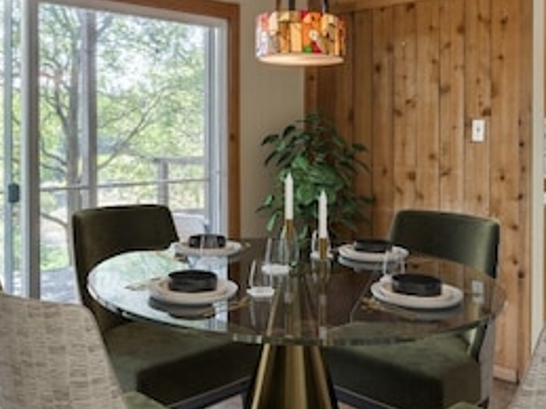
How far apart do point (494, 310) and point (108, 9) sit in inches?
97.3

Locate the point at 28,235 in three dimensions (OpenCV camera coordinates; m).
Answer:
(-1.16, 0.13, 3.06)

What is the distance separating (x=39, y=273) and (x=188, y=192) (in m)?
0.96

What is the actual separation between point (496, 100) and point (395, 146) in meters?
0.73

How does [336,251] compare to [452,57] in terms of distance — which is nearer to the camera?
[336,251]

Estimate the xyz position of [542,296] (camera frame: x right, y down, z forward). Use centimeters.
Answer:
(144, 47, 339)

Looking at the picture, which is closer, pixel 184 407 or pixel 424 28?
pixel 184 407

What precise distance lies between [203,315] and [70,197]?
1.76 m

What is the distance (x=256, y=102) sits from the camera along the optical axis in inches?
153

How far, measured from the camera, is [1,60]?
9.70 feet

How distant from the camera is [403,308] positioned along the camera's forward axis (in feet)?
5.62

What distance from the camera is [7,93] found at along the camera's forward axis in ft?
9.74

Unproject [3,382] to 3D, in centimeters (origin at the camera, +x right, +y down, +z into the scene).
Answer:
(-59, 38, 144)

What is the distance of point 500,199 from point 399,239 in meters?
0.93

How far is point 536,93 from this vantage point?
126 inches

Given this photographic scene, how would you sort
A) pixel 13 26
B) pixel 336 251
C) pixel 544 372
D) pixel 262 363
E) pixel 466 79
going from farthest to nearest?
pixel 466 79 → pixel 13 26 → pixel 336 251 → pixel 262 363 → pixel 544 372

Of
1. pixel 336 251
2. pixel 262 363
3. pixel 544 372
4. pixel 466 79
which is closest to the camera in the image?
pixel 544 372

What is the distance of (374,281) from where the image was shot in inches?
80.6

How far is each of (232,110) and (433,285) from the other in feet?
7.23

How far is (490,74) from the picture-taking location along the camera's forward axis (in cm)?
336

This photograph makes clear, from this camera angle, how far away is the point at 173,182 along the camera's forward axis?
3.64 meters

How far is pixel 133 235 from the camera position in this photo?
9.26 feet
